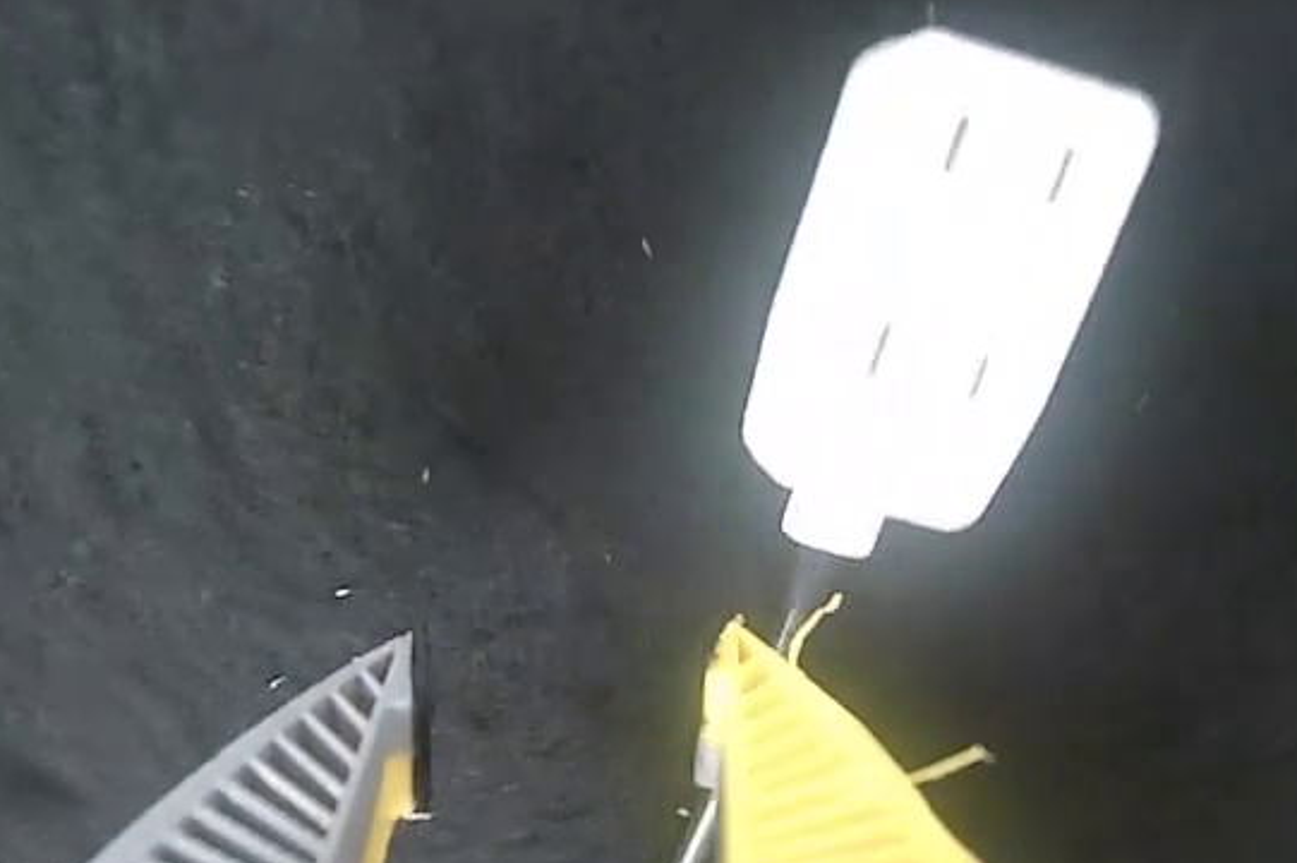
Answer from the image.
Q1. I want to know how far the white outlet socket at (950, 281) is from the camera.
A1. Approx. 12.0 cm.

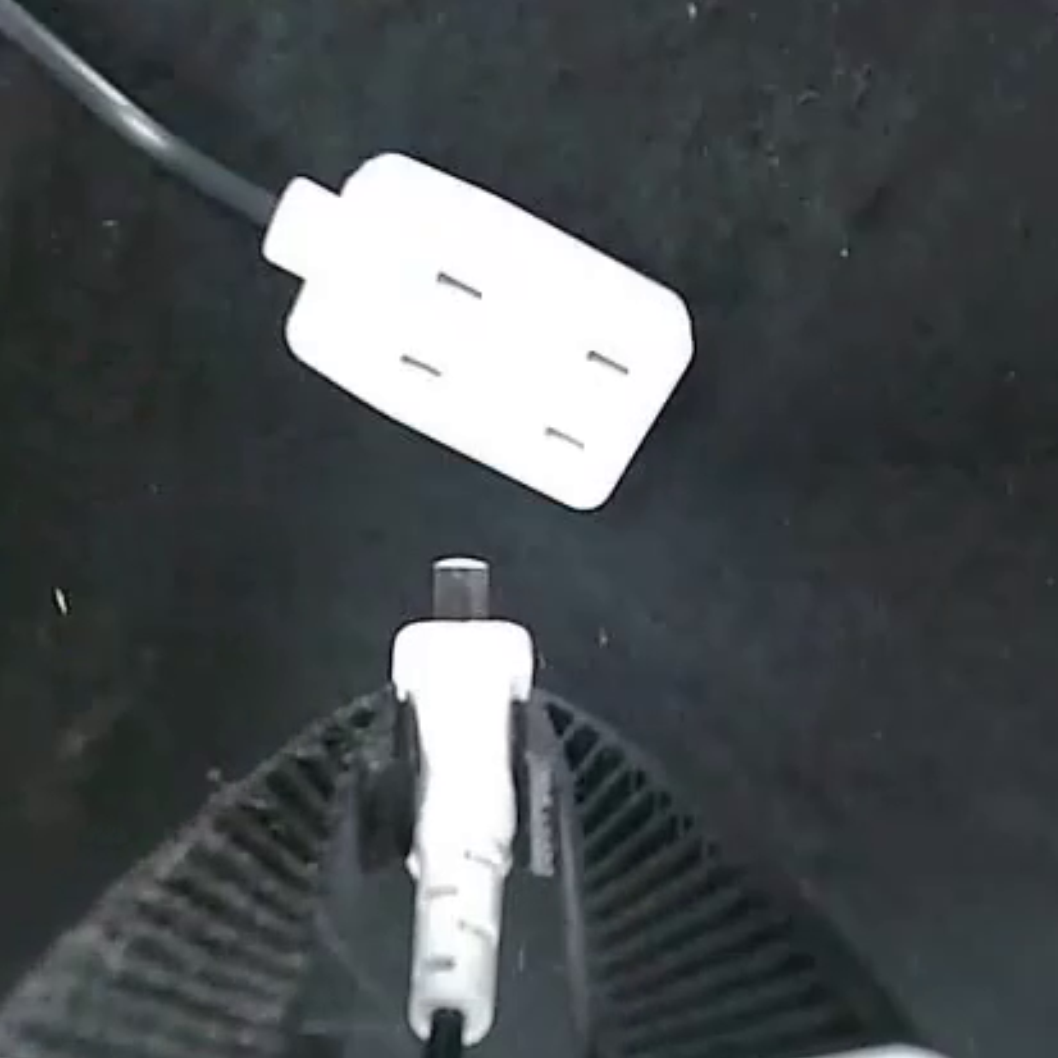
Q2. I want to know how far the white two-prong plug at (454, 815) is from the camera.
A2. Approx. 11.5 cm.

